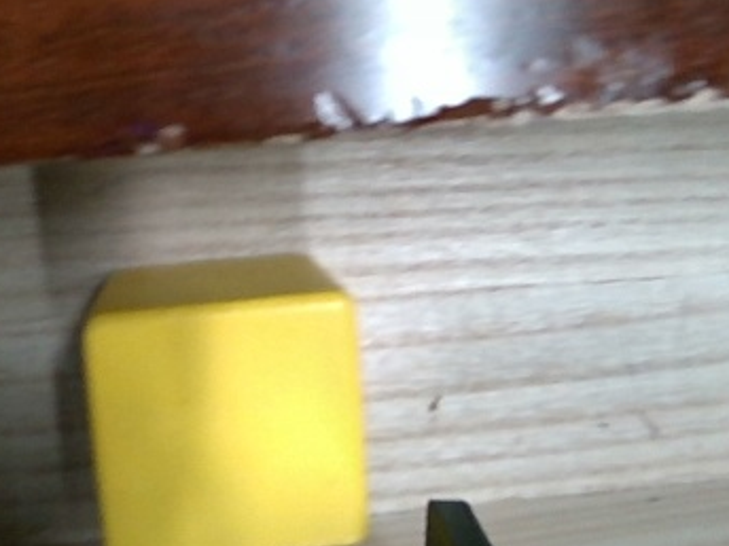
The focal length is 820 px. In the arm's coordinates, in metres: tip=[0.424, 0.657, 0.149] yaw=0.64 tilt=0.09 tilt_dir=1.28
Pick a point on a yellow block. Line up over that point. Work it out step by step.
Yellow block: pixel (225, 407)
Spot straight below the gripper: (192, 519)
Error right in the image: about 0.007 m
Error up in the image: about 0.026 m
Image right, in the arm's axes = (cos(yaw), sin(yaw)) = (cos(0.64), sin(0.64)) = (0.802, 0.597)
Image up, in the arm's axes = (-sin(yaw), cos(yaw)) = (-0.597, 0.802)
Move = error right * image right + error up * image up = 0.007 * (0.802, 0.597) + 0.026 * (-0.597, 0.802) = (-0.010, 0.025) m
Target = tip + move = (0.424, 0.657) + (-0.010, 0.025) = (0.414, 0.682) m
Length of the move = sqrt((-0.010)^2 + 0.025^2) = 0.027 m
Lined up already (within 0.02 m)? 0.027 >= 0.02, so no
